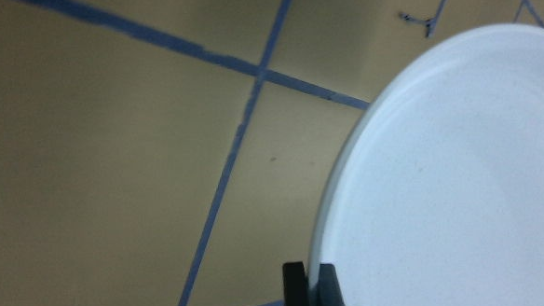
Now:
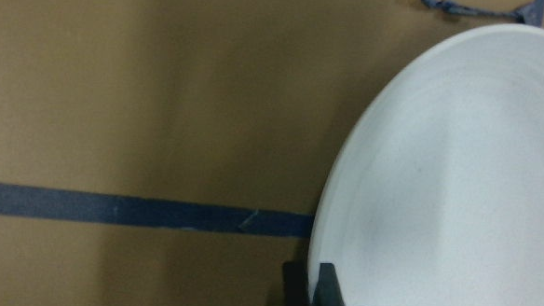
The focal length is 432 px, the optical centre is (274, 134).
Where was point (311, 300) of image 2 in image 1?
on the gripper
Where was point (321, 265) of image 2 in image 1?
on the gripper
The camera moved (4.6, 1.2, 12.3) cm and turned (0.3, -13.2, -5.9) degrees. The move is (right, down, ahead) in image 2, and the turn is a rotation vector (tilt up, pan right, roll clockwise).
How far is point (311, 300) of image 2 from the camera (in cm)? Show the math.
Same point in image 1: it moves with the camera, so can't triangulate
Depth ≈ 13.9 cm
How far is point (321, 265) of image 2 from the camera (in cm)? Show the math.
Same point in image 1: it moves with the camera, so can't triangulate
Depth ≈ 15.4 cm
